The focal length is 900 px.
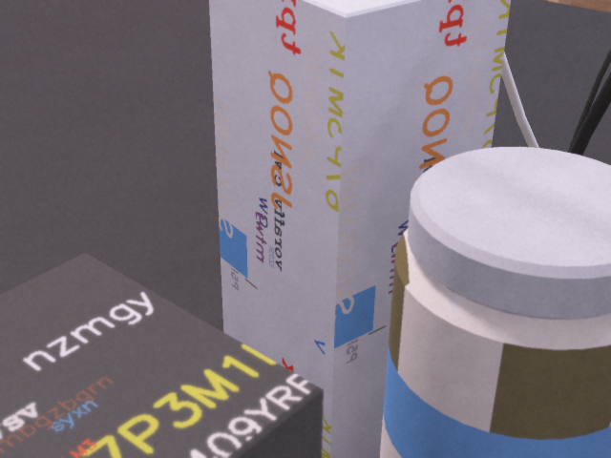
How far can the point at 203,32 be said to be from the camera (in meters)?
0.794

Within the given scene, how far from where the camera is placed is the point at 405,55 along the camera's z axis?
260 millimetres

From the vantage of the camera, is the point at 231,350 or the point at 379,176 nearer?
the point at 231,350

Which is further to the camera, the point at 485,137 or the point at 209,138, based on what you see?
the point at 209,138

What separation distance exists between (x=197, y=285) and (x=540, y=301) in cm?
27.7

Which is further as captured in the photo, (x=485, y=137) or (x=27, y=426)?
(x=485, y=137)

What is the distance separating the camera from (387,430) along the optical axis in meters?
0.261

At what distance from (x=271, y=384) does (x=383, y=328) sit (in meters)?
0.165

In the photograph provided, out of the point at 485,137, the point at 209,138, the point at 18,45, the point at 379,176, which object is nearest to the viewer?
the point at 379,176

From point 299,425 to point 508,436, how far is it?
0.310 feet

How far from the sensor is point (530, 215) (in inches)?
8.72

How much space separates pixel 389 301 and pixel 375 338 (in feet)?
0.048

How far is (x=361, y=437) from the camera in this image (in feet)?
1.086

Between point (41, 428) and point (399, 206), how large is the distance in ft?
0.553

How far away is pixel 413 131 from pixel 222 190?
0.083 m

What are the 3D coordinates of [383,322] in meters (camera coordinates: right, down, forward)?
(0.027, 0.032, 0.309)

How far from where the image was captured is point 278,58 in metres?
0.272

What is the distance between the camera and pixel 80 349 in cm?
15.6

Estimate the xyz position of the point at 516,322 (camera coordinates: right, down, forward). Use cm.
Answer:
(5.0, 2.2, 21.1)

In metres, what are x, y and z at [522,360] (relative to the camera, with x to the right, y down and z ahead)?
(0.051, 0.031, 0.211)

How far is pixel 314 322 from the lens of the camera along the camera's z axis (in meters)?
0.303

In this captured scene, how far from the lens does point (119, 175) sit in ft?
1.842

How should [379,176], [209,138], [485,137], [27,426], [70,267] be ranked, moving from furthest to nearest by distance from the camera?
1. [209,138]
2. [485,137]
3. [379,176]
4. [70,267]
5. [27,426]
